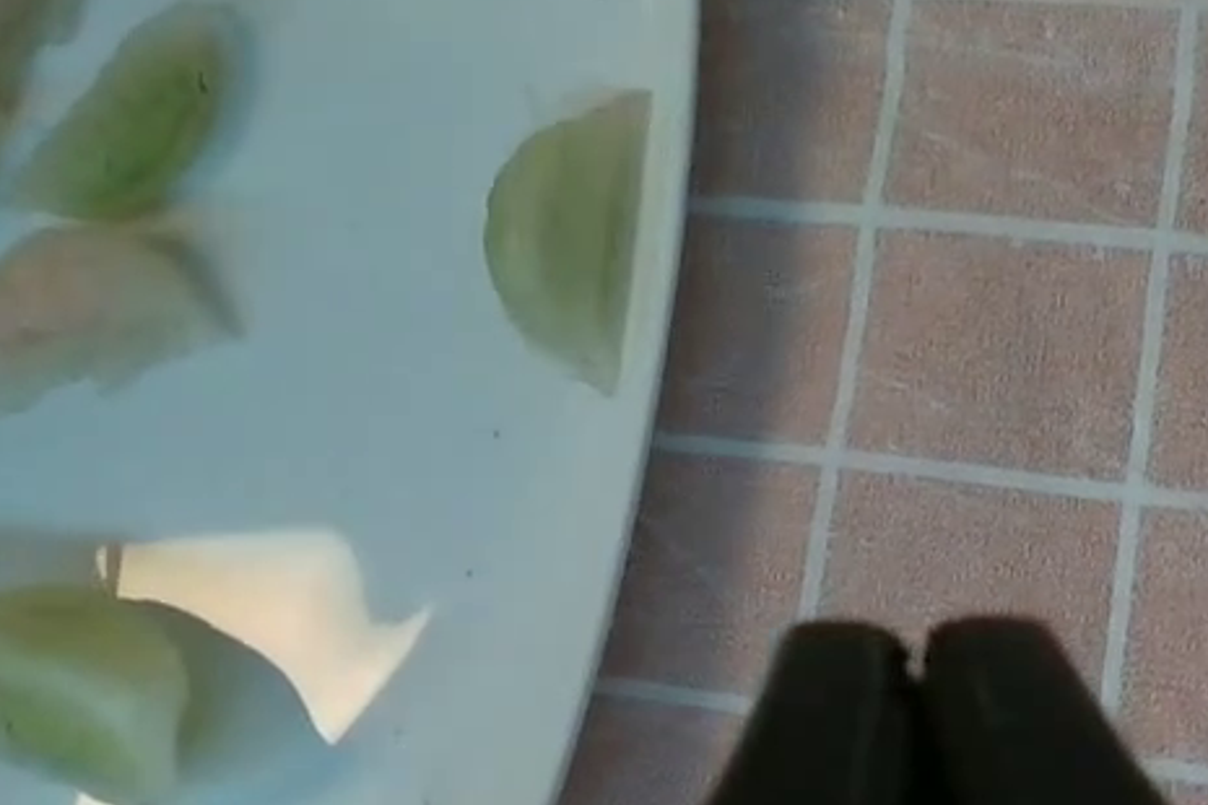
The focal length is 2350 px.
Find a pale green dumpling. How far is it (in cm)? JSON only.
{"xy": [570, 180], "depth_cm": 38.0}
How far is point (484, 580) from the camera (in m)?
0.38
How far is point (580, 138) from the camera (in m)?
0.38
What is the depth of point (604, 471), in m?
0.37
